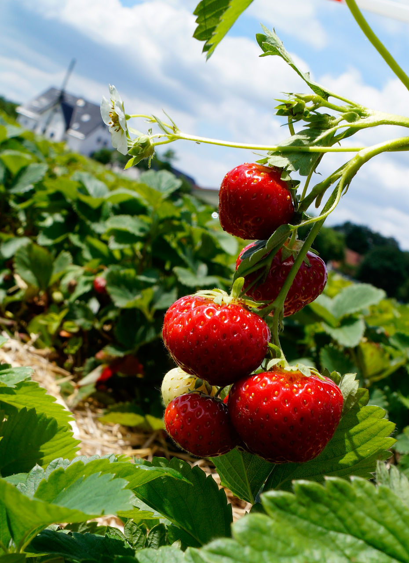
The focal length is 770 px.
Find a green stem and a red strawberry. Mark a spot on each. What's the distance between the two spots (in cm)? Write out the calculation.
Green stem: at (250, 146), depth: about 25.3 cm
Red strawberry: at (285, 414), depth: about 25.3 cm
Gap across the image: about 8.8 cm
Depth gap = 25.3 - 25.3 = 0.0 cm
Distance = sqrt(gap across the image^2 + depth gap^2) = sqrt(8.8^2 + 0.0^2) = 8.8 cm
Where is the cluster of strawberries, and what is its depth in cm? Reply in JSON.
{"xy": [243, 345], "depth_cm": 25.9}
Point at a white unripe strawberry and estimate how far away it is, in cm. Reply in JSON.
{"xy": [183, 385], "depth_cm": 29.5}
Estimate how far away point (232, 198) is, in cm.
27.3
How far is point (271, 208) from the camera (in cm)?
26.4
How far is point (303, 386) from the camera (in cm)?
25.5
